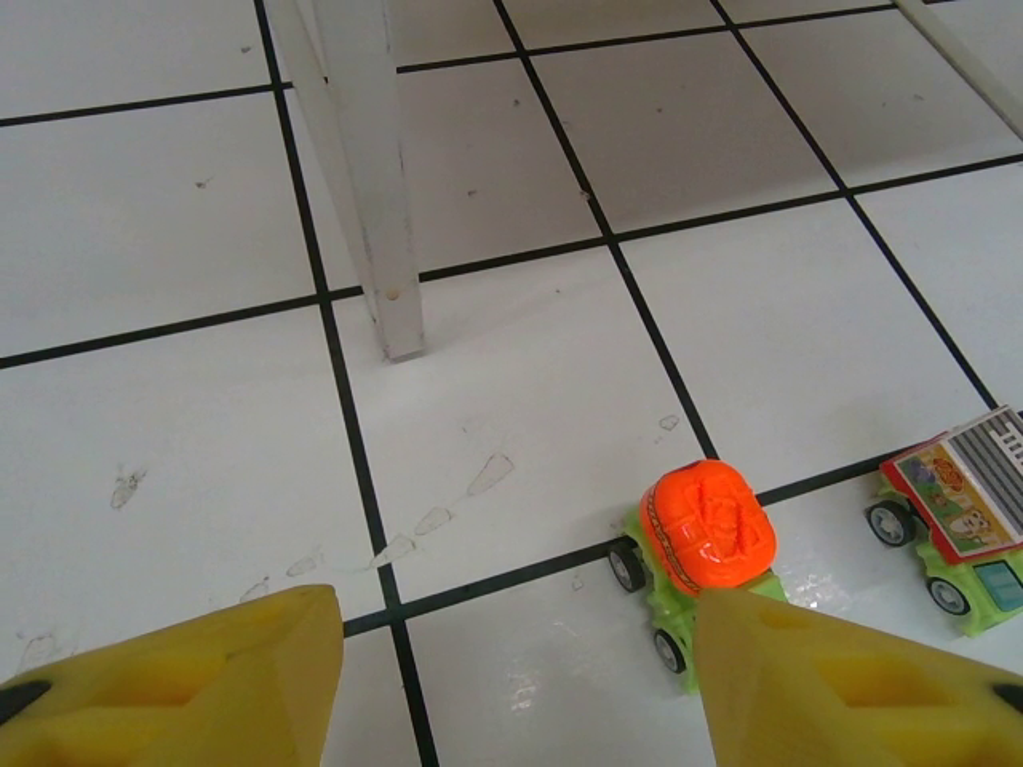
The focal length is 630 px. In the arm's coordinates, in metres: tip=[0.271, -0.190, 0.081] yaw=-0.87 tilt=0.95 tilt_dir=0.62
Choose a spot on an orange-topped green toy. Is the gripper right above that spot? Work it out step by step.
Orange-topped green toy: pixel (700, 534)
Spot straight below the gripper: (483, 659)
Gap right in the picture ~ 0.046 m
Gap up in the picture ~ 0.023 m
Picture right, in the arm's axes = (cos(yaw), sin(yaw)) = (cos(-0.87), sin(-0.87)) = (0.645, -0.764)
Picture up, in the arm's axes = (-sin(yaw), cos(yaw)) = (0.764, 0.645)
Move = gap right * picture right + gap up * picture up = 0.046 * (0.645, -0.764) + 0.023 * (0.764, 0.645) = (0.047, -0.020) m
New position = tip + move = (0.271, -0.190) + (0.047, -0.020) = (0.318, -0.210) m
Length of the move = sqrt(0.047**2 + (-0.020)**2) = 0.051 m
Lined up (within 0.02 m)? 0.051 >= 0.02, so no
